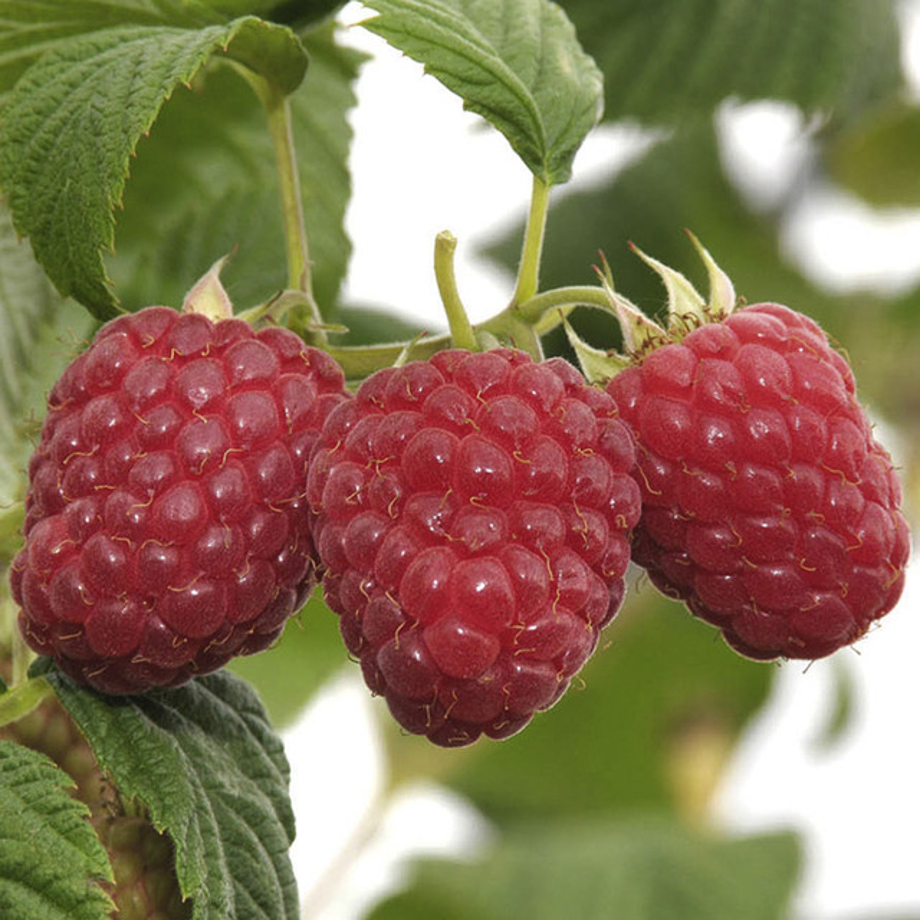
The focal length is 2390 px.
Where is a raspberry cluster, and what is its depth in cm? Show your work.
Location: (450, 508)
Edges: (26, 522), (896, 486)
Size in pixels = sqrt((896 - 26)**2 + (522 - 486)**2) = 871 px
Actual size ~ 5.7 cm
Depth = focal length * actual size / size in pixels = 2390 * 5.7 / 871 = 15.6 cm
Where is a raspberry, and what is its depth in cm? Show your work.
Location: (472, 534)
Edges: (457, 743), (486, 352)
Size in pixels = sqrt((486 - 457)**2 + (743 - 352)**2) = 392 px
Actual size ~ 2.5 cm
Depth = focal length * actual size / size in pixels = 2390 * 2.5 / 392 = 15.2 cm
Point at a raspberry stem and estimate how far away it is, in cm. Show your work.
Location: (292, 204)
Edges: (266, 81), (318, 345)
Size in pixels = sqrt((318 - 266)**2 + (345 - 81)**2) = 269 px
Actual size ~ 2.0 cm
Depth = focal length * actual size / size in pixels = 2390 * 2.0 / 269 = 17.8 cm
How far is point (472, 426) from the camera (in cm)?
15.3
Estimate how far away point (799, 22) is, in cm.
24.2
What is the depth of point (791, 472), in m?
0.16
